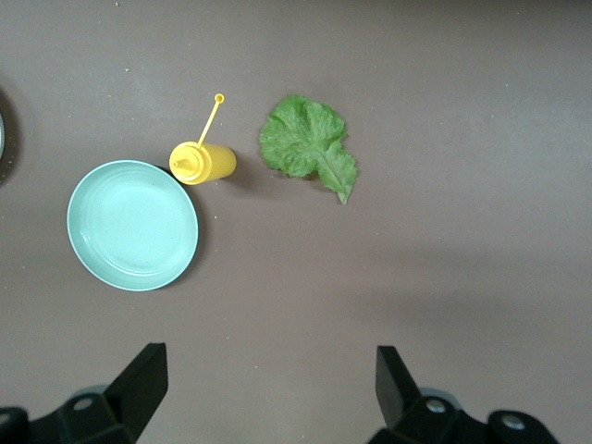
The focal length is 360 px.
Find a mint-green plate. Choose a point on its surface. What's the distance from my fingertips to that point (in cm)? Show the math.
Where the fingertips would meet: at (274, 353), depth ~ 16.4 cm
Mint-green plate: at (133, 226), depth ~ 54.9 cm
Ahead = object depth - fingertip depth = 54.9 - 16.4 = 38.5 cm
Right of the fingertips ~ -24.3 cm
Down from the fingertips ~ -5.6 cm
Distance = sqrt(ahead**2 + right**2 + down**2) = sqrt(38.5**2 + (-24.3)**2 + (-5.6)**2) = 45.9 cm
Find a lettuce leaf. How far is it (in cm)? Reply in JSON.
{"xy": [309, 144], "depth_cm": 51.6}
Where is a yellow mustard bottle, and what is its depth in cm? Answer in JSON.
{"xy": [201, 161], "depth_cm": 38.7}
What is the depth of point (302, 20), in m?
0.497
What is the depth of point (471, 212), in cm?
53.4
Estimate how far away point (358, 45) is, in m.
0.500
